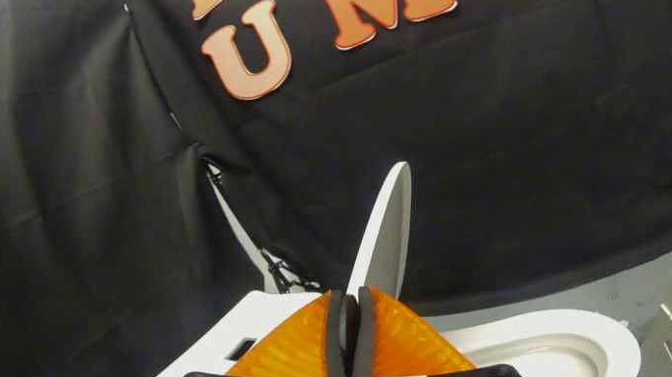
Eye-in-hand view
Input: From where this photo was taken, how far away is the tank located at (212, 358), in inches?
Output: 16.9
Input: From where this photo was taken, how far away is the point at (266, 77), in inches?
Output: 38.8
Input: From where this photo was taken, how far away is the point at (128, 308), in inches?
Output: 27.8
